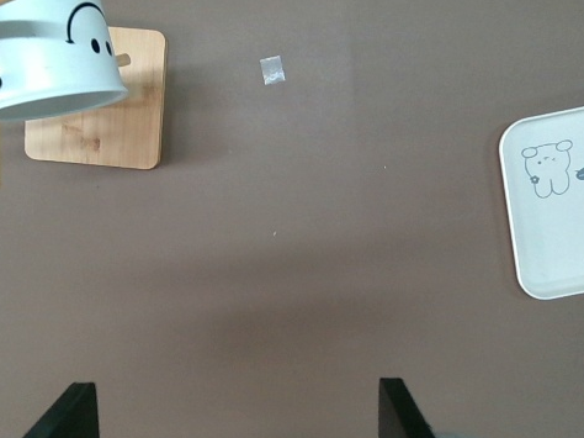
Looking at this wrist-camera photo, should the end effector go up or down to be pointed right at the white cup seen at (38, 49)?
up
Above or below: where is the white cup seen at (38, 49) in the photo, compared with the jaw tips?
above
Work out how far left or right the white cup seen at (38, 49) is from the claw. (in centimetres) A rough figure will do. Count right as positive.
-13
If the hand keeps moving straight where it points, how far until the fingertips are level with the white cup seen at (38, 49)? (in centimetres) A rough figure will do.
13
